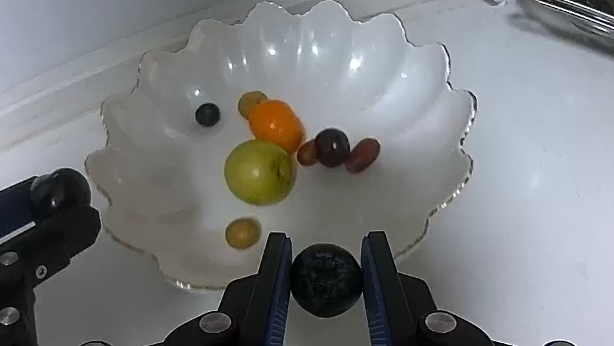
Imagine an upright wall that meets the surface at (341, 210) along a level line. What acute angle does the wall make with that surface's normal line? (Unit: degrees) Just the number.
4
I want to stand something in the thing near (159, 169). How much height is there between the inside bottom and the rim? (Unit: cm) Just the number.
5.9
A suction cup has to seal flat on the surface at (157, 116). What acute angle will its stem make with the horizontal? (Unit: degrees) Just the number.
34
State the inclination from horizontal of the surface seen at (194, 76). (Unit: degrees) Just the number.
52
